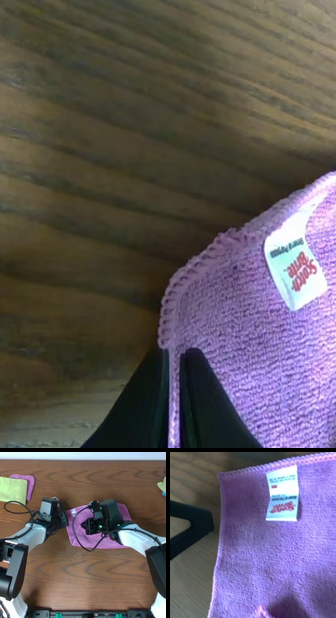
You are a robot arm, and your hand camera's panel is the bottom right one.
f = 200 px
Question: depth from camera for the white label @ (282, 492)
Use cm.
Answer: It's about 13.8 centimeters away.

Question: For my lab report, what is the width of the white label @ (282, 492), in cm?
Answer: Somewhere near 2.1 centimeters.

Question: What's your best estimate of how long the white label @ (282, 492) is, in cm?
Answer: I'd guess 3.5 centimeters.

